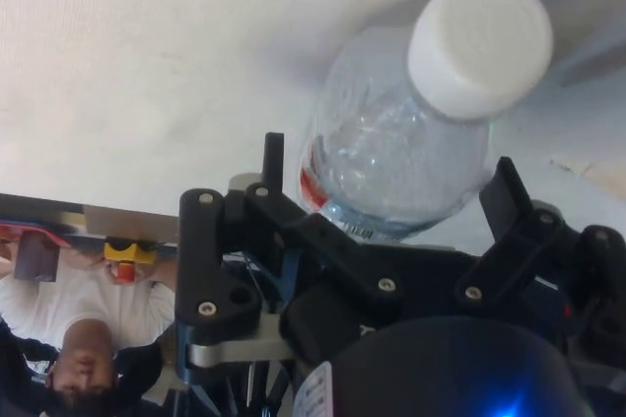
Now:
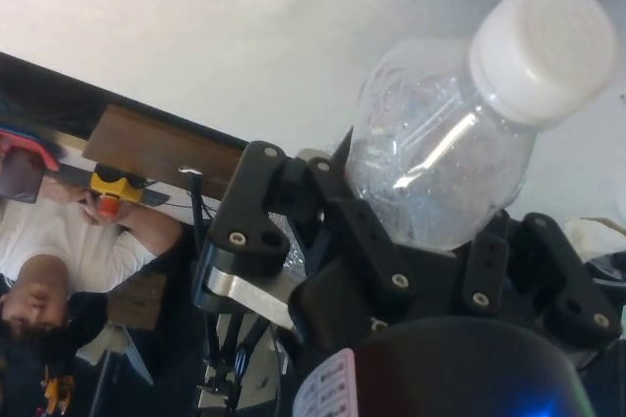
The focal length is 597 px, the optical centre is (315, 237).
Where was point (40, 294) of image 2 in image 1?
[86, 359]
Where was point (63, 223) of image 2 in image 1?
[97, 286]
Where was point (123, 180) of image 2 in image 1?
[134, 246]
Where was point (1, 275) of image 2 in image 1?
[48, 345]
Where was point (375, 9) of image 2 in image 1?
[250, 125]
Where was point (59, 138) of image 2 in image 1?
[64, 218]
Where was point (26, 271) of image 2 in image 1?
[69, 339]
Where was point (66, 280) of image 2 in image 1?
[109, 340]
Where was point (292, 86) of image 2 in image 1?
[220, 182]
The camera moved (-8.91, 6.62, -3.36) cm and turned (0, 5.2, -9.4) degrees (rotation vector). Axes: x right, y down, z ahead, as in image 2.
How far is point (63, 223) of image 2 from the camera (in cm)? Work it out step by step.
In image 1: (97, 286)
Lens distortion: small
With the camera's turn undone = (97, 286) rotated by (0, -5.2, 9.4) degrees = (28, 246)
Parallax in x = 28 - 63 = -35 px
Pixels from centre = 28 - 315 = -287 px
Depth = (focal length × move right - pixels from centre × move ahead) / parallax = (597 × (-8.91) - (-287) × (-3.36)) / (-35) = (-5319.27 - 964.32) / (-35) = -6283.59 / (-35) = 179.5 cm
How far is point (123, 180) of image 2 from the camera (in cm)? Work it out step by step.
In image 1: (134, 246)
Lens distortion: small
With the camera's turn undone = (134, 246) rotated by (0, -5.2, 9.4) degrees = (74, 211)
Parallax in x = 74 - 123 = -49 px
Pixels from centre = 74 - 315 = -241 px
Depth = (focal length × move right - pixels from centre × move ahead) / parallax = (597 × (-8.91) - (-241) × (-3.36)) / (-49) = (-5319.27 - 809.76) / (-49) = -6129.03 / (-49) = 125.1 cm
